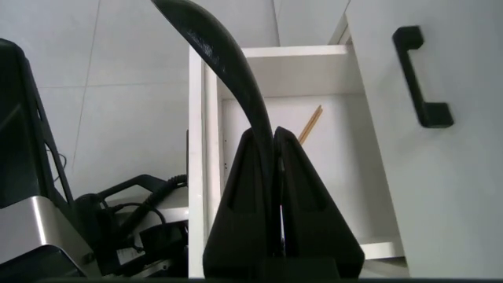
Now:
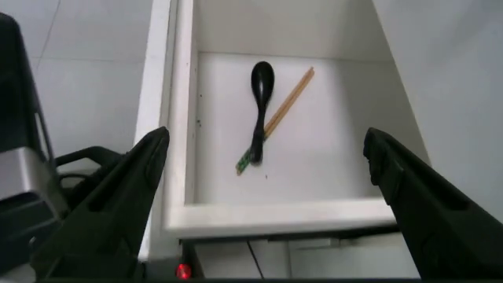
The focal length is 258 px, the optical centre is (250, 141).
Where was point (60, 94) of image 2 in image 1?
[108, 119]
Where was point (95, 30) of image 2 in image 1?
[128, 56]
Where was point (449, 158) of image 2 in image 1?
[418, 226]
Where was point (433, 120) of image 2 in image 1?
[409, 194]
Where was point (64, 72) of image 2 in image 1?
[108, 99]
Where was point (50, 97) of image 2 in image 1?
[100, 122]
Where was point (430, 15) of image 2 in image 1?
[406, 114]
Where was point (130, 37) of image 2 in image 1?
[159, 61]
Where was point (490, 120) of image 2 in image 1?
[439, 212]
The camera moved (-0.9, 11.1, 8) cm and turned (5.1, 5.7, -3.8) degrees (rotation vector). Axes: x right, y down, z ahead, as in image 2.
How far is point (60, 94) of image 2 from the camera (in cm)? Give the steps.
Match in image 1: (108, 119)
Lens distortion: small
With the camera's turn undone = (108, 119) rotated by (-5.1, -5.7, 3.8) degrees = (75, 131)
Parallax in y = 131 - 94 = 37 px
Pixels from centre = 131 - 141 = -10 px
Depth = (focal length * move down - pixels from centre * move ahead) / parallax = (258 * 11.1 - (-10) * 8) / 37 = (2863.8 - (-80)) / 37 = 2943.8 / 37 = 79.6 cm
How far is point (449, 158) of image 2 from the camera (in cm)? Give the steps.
Match in image 1: (418, 226)
Lens distortion: small
With the camera's turn undone = (418, 226) rotated by (-5.1, -5.7, 3.8) degrees = (382, 257)
Parallax in y = 257 - 158 = 99 px
Pixels from centre = 257 - 141 = 116 px
Depth = (focal length * move down - pixels from centre * move ahead) / parallax = (258 * 11.1 - 116 * 8) / 99 = (2863.8 - 928) / 99 = 1935.8 / 99 = 19.6 cm
